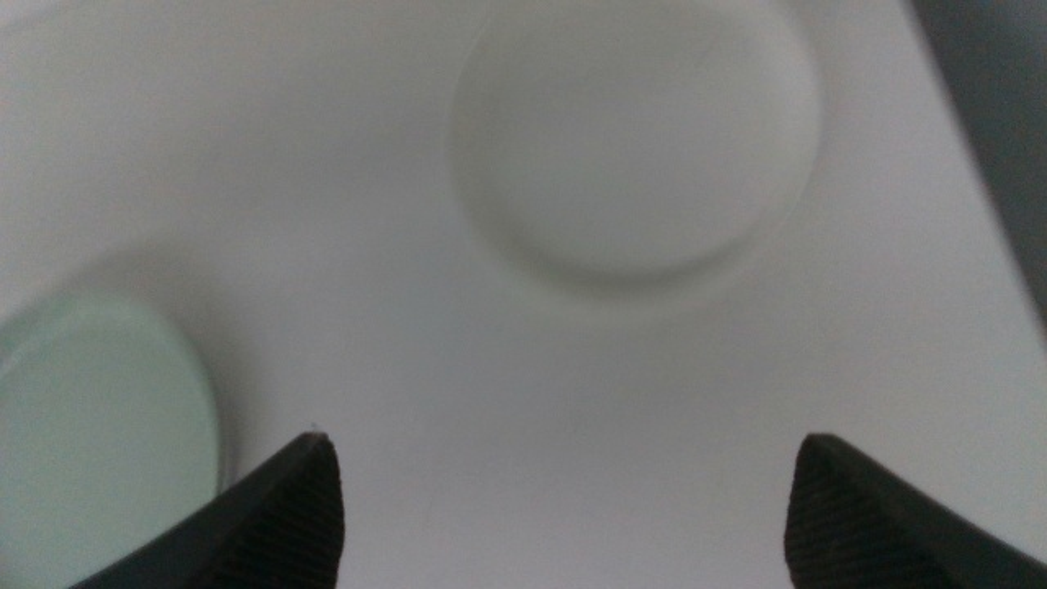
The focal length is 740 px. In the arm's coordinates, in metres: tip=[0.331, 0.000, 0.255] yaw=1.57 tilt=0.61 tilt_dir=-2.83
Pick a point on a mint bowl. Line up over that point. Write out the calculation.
Mint bowl: at (98, 427)
Where the gripper would land: (647, 472)
Error right in the image ≈ -0.316 m
Error up in the image ≈ 0.023 m
Image right, in the arm's axes = (cos(yaw), sin(yaw)) = (cos(1.57), sin(1.57)) = (0.001, 1.000)
Image up, in the arm's axes = (-sin(yaw), cos(yaw)) = (-1.000, 0.001)
Move = error right × image right + error up × image up = -0.316 × (0.001, 1.000) + 0.023 × (-1.000, 0.001) = (-0.023, -0.316) m
Goal = tip + move = (0.331, 0.000) + (-0.023, -0.316) = (0.308, -0.316) m
Length of the move = √((-0.023)² + (-0.316)²) = 0.317 m
Lined up before moving (within 0.02 m)? 0.317 ≥ 0.02, so no
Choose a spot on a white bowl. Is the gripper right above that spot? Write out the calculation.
White bowl: at (635, 139)
Where the gripper would land: (647, 472)
Error right in the image ≈ -0.001 m
Error up in the image ≈ 0.171 m
Image right, in the arm's axes = (cos(yaw), sin(yaw)) = (cos(1.57), sin(1.57)) = (0.001, 1.000)
Image up, in the arm's axes = (-sin(yaw), cos(yaw)) = (-1.000, 0.001)
Move = error right × image right + error up × image up = -0.001 × (0.001, 1.000) + 0.171 × (-1.000, 0.001) = (-0.171, -0.001) m
Goal = tip + move = (0.331, 0.000) + (-0.171, -0.001) = (0.160, -0.001) m
Length of the move = √((-0.171)² + (-0.001)²) = 0.171 m
Lined up (within 0.02 m)? 0.171 ≥ 0.02, so no
